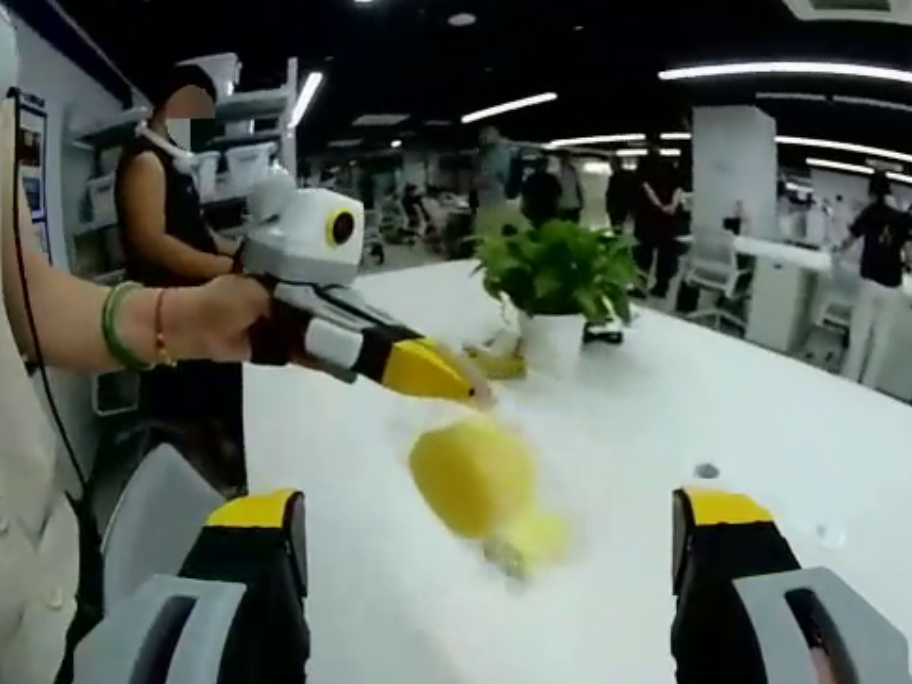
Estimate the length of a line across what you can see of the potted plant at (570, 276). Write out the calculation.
Actual size ~ 27.0 cm
Edges: (518, 308), (628, 243)
Size in the image = sqrt((628 - 518)**2 + (308 - 243)**2) = 128 px
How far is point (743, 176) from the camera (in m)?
4.443
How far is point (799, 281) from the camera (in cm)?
233.5
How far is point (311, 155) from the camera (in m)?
5.277
